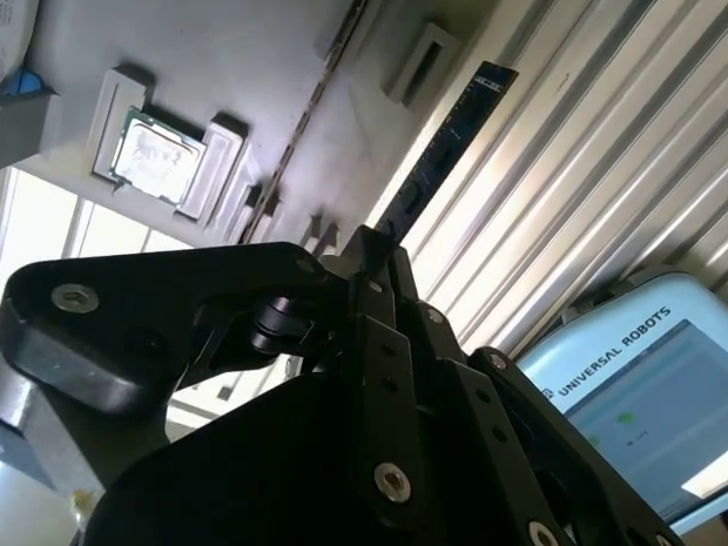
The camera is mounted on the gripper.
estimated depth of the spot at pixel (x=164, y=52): 21.1 centimetres
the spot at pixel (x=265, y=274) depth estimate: 10.3 centimetres
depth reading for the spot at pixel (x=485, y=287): 28.8 centimetres
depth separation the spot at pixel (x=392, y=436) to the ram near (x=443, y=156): 7.1 centimetres
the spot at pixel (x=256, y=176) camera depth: 24.1 centimetres
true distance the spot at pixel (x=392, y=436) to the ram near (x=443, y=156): 9.5 centimetres
